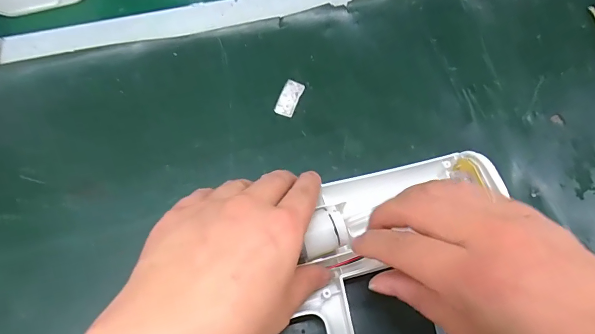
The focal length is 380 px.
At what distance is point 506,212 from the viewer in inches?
6.81

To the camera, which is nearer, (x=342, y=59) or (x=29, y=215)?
(x=29, y=215)

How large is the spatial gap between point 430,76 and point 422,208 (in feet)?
0.62

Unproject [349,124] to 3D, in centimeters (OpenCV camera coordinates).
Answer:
(4.2, -3.5, 30.8)

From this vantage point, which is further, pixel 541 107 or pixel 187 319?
pixel 541 107

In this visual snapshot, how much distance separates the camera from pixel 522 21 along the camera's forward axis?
1.197 feet

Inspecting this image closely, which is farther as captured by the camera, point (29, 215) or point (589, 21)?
point (589, 21)

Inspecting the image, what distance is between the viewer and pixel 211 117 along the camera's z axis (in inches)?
11.94

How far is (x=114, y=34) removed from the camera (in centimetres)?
33.4

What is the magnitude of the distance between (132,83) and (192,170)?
0.10m

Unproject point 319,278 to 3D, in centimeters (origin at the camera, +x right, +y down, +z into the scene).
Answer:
(1.3, 6.7, 22.3)

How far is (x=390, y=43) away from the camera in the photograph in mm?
340

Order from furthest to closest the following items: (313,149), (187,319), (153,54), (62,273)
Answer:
(153,54), (313,149), (62,273), (187,319)

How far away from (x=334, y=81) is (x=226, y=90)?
92 mm

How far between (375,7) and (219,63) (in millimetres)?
153

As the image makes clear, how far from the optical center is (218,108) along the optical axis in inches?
12.12

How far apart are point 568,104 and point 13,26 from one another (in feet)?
1.66

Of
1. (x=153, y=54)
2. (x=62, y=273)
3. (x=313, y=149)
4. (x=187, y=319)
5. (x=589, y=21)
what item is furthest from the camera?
(x=589, y=21)

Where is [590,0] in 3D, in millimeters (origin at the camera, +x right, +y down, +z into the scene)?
(292, -167, 376)

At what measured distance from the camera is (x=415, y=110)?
1.031ft

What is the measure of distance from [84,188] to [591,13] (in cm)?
48.3

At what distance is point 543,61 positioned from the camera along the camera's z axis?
0.35m

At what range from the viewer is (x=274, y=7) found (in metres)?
0.35
